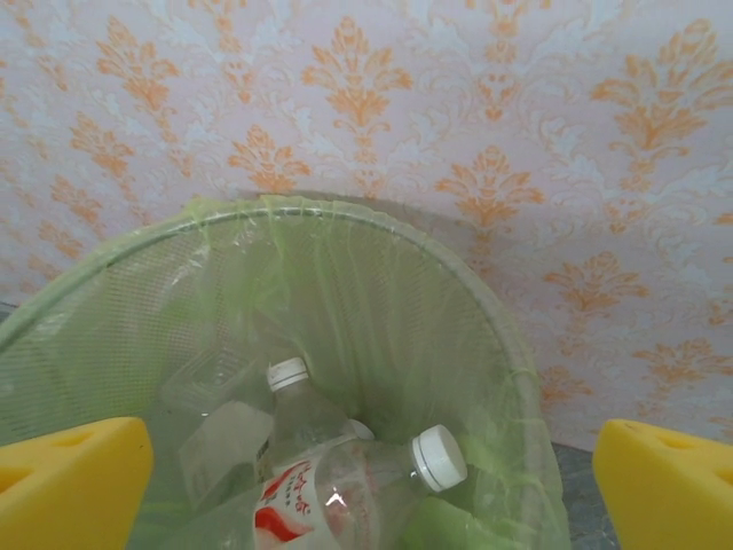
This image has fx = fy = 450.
Input: What's the depth of the spot at (338, 378) in this frame?
A. 14 in
B. 30 in
Output: A. 14 in
Input: What's the depth of the spot at (364, 461) in this frame?
A. 10 in
B. 47 in
C. 28 in
D. 17 in
Output: A. 10 in
Input: What's the depth of the spot at (362, 269) in this frame?
A. 4 in
B. 11 in
C. 6 in
D. 2 in
Output: B. 11 in
Input: What's the depth of the spot at (268, 136) in this frame?
A. 7 in
B. 11 in
Output: B. 11 in
Input: What's the depth of the spot at (428, 212) in this frame?
A. 4 in
B. 11 in
C. 7 in
D. 2 in
Output: B. 11 in
Input: What's the depth of the spot at (152, 119) in this frame?
A. 6 in
B. 12 in
Output: B. 12 in
Input: what's the real distance the spot at (268, 136) to the spot at (428, 212)
A. 4 in
B. 19 in
C. 7 in
D. 11 in
Output: A. 4 in
Input: Distance between the spot at (338, 378) and the spot at (364, 461) please
A. 3 in
B. 8 in
C. 5 in
Output: C. 5 in
